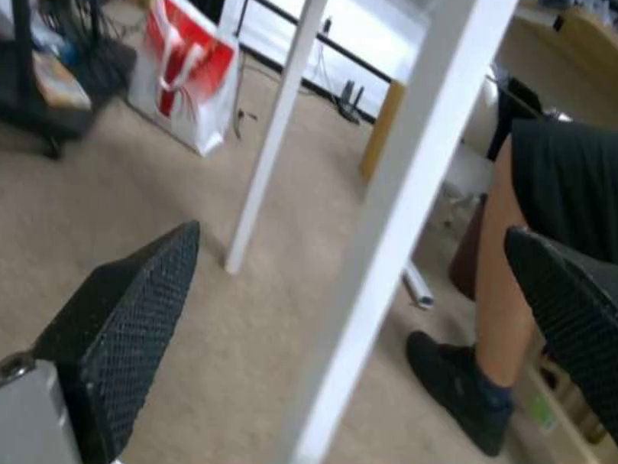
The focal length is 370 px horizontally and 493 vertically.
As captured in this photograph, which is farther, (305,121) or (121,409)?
(305,121)

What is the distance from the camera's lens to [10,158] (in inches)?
31.38

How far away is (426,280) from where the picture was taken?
1.37 metres

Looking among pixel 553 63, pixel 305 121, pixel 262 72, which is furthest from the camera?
pixel 262 72

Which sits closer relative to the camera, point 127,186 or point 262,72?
point 127,186

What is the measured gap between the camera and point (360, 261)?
26.1cm

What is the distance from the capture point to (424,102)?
0.23 meters

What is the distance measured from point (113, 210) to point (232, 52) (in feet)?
1.72

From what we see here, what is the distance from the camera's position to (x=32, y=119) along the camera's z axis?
0.82 metres

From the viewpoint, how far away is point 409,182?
0.23 m

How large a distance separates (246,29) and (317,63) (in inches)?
22.23

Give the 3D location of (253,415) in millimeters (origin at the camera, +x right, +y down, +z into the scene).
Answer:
(-91, 228, 625)

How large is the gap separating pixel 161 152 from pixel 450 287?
109.6 cm

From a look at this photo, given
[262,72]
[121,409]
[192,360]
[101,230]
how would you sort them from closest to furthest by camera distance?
[121,409] → [192,360] → [101,230] → [262,72]

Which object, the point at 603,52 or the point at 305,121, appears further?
the point at 305,121

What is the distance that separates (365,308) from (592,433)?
0.82 meters

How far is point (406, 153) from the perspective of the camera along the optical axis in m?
0.24

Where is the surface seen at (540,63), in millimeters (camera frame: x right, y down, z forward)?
(740, -404, 1147)

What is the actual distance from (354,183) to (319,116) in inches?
31.36

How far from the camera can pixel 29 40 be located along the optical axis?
2.711 ft

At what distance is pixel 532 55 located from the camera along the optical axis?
1.15 metres

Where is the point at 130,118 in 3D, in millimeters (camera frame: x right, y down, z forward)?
(-561, -267, 1177)

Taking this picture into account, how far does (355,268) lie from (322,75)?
283.1 centimetres
